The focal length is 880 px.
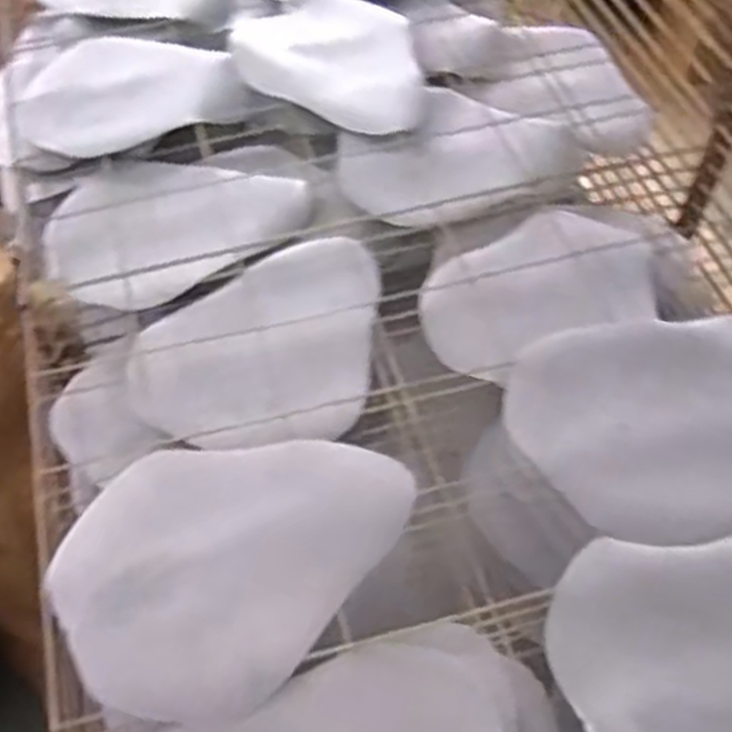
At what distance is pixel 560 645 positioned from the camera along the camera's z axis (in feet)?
1.893

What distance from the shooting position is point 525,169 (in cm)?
93.3

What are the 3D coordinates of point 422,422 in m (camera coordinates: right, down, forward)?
(0.047, 0.047, 0.730)

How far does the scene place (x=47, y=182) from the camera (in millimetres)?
981

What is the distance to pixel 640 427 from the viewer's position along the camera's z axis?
692 millimetres

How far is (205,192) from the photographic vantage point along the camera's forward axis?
0.905m

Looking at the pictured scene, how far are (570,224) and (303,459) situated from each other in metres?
0.398

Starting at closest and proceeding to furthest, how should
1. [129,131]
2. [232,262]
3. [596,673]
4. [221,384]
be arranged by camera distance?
1. [596,673]
2. [221,384]
3. [232,262]
4. [129,131]

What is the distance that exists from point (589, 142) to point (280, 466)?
0.559m

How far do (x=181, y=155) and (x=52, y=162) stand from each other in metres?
0.151

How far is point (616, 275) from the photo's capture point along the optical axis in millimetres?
825

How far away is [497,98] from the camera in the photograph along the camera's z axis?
100.4cm

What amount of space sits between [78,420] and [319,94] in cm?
42.4

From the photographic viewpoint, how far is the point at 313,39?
104.9 cm

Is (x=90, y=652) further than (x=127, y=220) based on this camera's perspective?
No

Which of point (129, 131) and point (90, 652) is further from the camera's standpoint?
point (129, 131)

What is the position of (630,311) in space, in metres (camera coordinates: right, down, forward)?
(0.235, -0.048, 0.782)

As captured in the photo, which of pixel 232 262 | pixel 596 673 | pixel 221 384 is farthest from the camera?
pixel 232 262

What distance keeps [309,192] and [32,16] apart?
0.581 meters

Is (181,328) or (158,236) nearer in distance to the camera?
(181,328)

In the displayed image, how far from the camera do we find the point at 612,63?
1066 millimetres

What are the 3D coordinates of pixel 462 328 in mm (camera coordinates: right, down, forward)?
(85, -33, 778)

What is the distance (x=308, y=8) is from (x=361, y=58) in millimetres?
197
